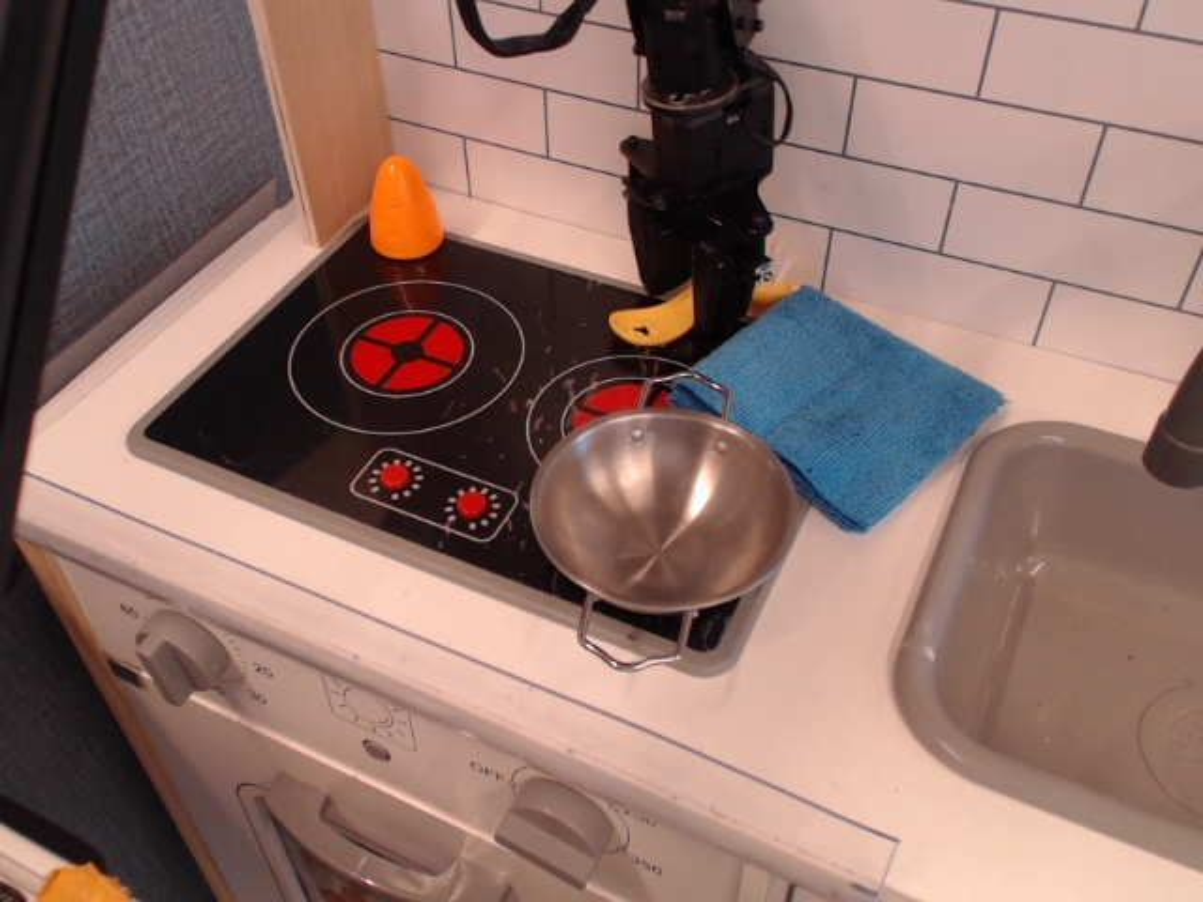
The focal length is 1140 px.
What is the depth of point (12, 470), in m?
0.18
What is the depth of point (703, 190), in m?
0.49
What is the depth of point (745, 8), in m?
0.45
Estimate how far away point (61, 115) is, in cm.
17.3
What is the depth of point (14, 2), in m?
0.16
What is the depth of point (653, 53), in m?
0.45
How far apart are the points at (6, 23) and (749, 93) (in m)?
0.35
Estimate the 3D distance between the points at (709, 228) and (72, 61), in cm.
35.6
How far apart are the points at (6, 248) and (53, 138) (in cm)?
1.8
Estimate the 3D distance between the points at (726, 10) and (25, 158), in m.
0.32
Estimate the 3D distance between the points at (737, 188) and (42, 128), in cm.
35.5
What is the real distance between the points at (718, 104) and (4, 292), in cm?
33.7
